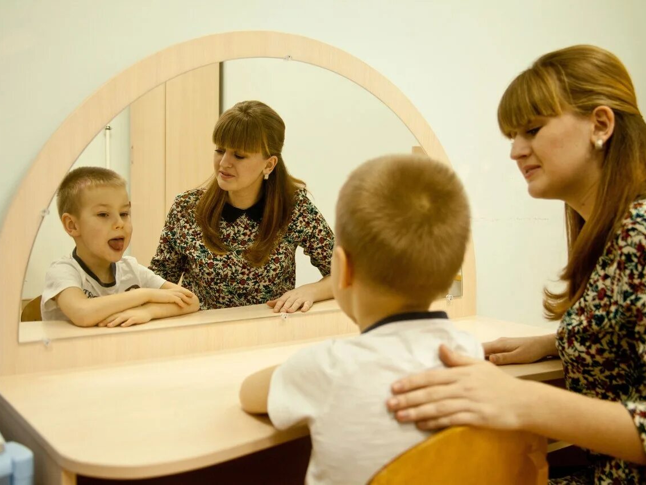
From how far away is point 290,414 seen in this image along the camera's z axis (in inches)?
31.2

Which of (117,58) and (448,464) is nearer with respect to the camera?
(448,464)

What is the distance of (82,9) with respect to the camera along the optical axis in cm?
119

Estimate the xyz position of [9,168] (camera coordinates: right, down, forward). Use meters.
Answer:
(-0.58, -0.14, 1.14)

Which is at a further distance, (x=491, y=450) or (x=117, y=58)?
(x=117, y=58)

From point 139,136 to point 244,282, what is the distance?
1.28 feet

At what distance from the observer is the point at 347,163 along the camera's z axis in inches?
58.6

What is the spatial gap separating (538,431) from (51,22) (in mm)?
1107

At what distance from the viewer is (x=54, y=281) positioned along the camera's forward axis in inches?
45.7

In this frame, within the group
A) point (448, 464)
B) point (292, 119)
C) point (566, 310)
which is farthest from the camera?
point (292, 119)

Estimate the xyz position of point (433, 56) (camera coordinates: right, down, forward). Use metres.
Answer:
(0.31, -0.52, 1.68)

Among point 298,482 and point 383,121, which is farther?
point 383,121

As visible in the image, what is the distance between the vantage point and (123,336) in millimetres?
1210

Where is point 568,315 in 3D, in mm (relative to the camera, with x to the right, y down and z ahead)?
(422, 126, 1036)

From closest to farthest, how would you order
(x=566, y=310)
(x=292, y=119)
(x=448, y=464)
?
(x=448, y=464) → (x=566, y=310) → (x=292, y=119)

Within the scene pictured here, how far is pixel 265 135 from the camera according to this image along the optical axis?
1364 millimetres

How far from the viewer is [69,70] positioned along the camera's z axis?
119 centimetres

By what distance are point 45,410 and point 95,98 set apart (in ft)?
1.94

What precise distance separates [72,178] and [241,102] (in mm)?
387

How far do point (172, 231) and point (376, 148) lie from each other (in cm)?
57

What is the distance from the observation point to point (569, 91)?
3.40 feet

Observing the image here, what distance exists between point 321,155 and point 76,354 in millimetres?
690

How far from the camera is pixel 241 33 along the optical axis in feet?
4.37
